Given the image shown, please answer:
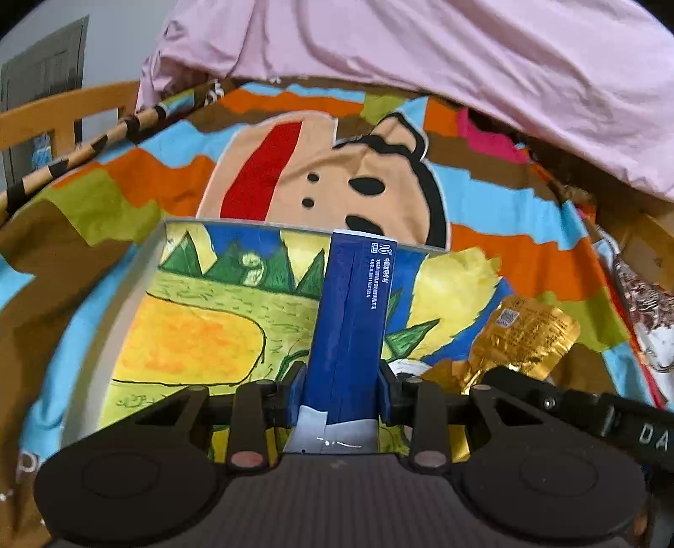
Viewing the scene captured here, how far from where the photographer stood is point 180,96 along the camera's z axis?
41.8 cm

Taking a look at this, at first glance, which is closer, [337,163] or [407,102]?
[337,163]

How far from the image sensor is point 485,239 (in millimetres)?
366

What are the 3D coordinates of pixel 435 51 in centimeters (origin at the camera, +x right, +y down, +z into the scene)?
(17.7, -44.4, 42.6)

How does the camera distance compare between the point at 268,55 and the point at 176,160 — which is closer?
the point at 176,160

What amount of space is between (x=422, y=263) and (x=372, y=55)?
426 mm

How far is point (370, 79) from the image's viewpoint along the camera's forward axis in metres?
0.45

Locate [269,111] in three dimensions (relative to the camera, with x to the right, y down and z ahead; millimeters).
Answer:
(-104, -271, 402)

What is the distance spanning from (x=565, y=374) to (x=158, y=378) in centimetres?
37.1

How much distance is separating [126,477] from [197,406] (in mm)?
37

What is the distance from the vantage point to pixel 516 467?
0.05 metres

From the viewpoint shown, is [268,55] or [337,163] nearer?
[337,163]

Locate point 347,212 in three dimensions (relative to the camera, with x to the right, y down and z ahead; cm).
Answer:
(0.9, -9.1, 34.6)

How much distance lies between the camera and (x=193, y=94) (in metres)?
0.45

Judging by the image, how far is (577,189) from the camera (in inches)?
18.15

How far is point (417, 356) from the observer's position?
260mm

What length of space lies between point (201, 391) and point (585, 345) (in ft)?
1.26

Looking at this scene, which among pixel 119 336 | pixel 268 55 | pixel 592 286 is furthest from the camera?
pixel 268 55

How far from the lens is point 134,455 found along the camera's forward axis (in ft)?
0.17

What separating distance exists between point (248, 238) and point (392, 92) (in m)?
0.37

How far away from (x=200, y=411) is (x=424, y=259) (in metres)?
0.29

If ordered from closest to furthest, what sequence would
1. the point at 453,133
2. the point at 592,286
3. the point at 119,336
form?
the point at 119,336
the point at 592,286
the point at 453,133

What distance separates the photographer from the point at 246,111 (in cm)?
40.3
